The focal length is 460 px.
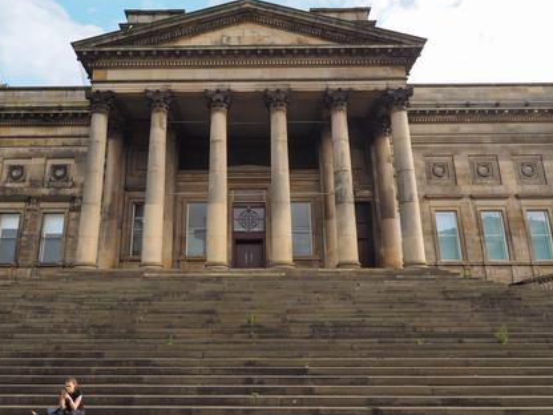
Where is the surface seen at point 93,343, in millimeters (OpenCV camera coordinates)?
(-4695, 3498, 11517)

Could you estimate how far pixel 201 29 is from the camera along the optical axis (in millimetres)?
22676

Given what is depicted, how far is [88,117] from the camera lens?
26633mm

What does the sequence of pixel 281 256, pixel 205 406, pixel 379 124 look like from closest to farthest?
1. pixel 205 406
2. pixel 281 256
3. pixel 379 124

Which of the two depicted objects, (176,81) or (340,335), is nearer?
(340,335)

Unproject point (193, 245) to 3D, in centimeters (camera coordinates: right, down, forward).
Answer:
(-457, 207, 2505)

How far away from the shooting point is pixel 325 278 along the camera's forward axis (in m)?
18.0

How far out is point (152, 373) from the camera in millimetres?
10028

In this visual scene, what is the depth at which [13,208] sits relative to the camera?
25271 mm

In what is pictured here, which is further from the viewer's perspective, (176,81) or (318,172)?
(318,172)

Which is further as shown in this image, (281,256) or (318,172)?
(318,172)

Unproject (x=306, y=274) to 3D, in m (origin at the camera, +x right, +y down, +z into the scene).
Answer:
(1.16, 2.67, 18.57)

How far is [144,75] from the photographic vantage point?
73.0 ft

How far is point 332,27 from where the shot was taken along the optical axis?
890 inches

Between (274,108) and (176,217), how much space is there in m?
8.18

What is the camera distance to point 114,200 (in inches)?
938

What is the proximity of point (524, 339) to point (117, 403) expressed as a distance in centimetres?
992

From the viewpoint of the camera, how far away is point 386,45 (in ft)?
74.3

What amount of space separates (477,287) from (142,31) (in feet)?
60.2

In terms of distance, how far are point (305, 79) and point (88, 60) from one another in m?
10.6

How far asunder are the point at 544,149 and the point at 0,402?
98.0 ft

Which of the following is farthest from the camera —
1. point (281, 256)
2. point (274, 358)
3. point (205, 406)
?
point (281, 256)

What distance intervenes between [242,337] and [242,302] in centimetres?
272
